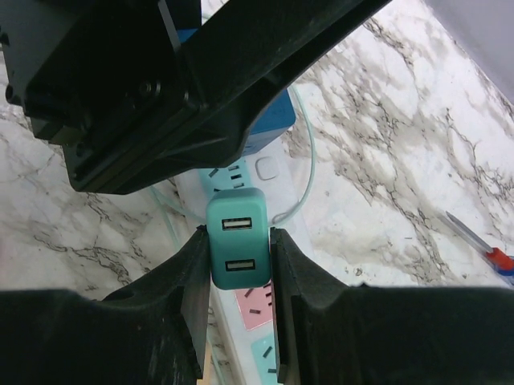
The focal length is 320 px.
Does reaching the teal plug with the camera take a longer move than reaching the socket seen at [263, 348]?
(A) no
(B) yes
A
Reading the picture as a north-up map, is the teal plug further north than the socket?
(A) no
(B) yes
B
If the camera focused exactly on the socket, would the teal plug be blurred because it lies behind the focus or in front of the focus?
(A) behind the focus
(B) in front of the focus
B
